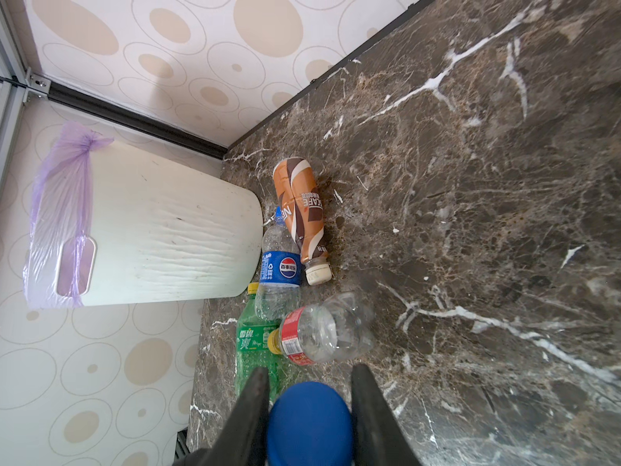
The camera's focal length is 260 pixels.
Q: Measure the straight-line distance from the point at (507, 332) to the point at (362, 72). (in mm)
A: 329
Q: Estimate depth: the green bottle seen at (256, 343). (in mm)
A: 375
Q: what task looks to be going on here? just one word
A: cleaning
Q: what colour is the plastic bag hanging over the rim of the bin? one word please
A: purple
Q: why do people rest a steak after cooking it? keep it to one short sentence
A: resting lets the juices settle so the meat stays moist when it's cut.
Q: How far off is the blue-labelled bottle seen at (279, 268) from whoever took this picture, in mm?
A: 357
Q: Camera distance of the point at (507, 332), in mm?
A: 195
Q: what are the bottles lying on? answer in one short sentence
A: the bottles are lying on a dark marble-patterned floor.
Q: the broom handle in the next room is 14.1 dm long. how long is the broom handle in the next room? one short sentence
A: the broom handle is 14.1 dm long.
